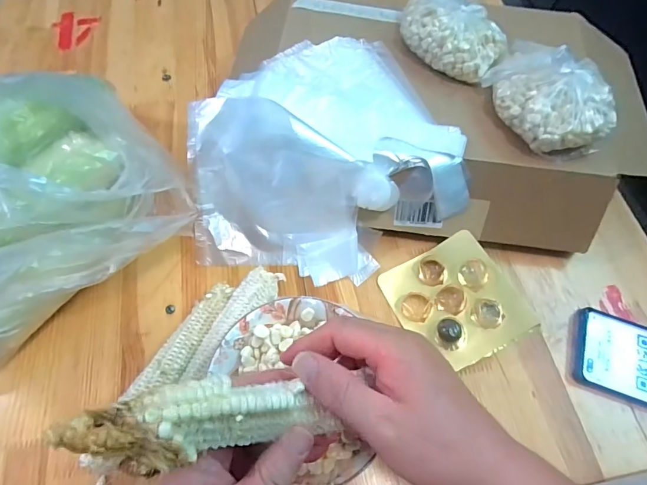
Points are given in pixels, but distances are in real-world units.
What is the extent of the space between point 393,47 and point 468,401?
38.4 centimetres

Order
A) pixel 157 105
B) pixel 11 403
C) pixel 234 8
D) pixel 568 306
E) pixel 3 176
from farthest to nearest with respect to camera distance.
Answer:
pixel 234 8 → pixel 157 105 → pixel 568 306 → pixel 11 403 → pixel 3 176

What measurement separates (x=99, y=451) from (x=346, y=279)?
0.28 meters

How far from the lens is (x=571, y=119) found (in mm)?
370

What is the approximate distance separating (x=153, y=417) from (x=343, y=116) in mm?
314

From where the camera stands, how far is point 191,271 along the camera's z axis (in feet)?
1.40

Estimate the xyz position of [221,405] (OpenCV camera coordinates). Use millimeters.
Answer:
(-53, 85, 212)

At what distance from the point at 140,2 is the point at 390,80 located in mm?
457

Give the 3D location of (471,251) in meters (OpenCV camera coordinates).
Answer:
(0.149, 0.009, 0.411)

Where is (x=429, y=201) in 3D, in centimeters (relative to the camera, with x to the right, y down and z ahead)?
(10.7, -4.1, 40.7)

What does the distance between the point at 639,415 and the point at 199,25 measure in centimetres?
72.2

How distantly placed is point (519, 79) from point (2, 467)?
58.7cm

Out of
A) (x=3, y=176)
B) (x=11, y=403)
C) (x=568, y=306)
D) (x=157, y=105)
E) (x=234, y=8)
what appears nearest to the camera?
(x=3, y=176)

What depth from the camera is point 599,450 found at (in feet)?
1.18

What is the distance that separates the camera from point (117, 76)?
0.56 m

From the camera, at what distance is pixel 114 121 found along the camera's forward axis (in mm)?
392

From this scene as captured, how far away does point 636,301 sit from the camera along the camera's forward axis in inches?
16.71

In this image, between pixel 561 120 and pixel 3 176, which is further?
pixel 561 120

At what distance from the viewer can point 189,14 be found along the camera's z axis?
0.62 m

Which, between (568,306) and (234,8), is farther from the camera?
(234,8)

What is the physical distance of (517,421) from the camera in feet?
1.21

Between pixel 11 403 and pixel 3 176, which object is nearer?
pixel 3 176

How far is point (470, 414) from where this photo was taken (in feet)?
0.79
